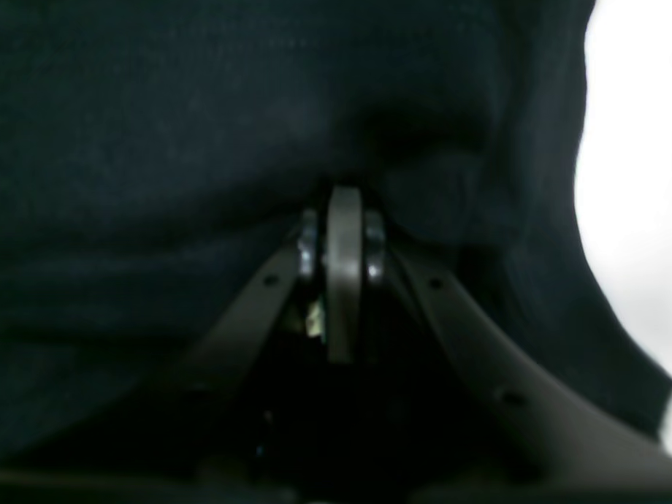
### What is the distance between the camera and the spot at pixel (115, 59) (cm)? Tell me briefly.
It's roughly 11.7 centimetres from the lens.

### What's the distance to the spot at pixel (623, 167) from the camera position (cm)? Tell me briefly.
Around 11.9 centimetres.

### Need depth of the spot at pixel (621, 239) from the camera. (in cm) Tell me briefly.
It's 12.3 centimetres away.

